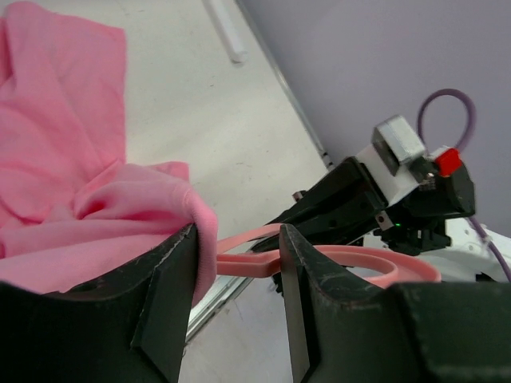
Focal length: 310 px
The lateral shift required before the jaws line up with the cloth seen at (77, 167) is 23 cm to the left.
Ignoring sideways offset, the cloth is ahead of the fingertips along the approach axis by 21 cm.
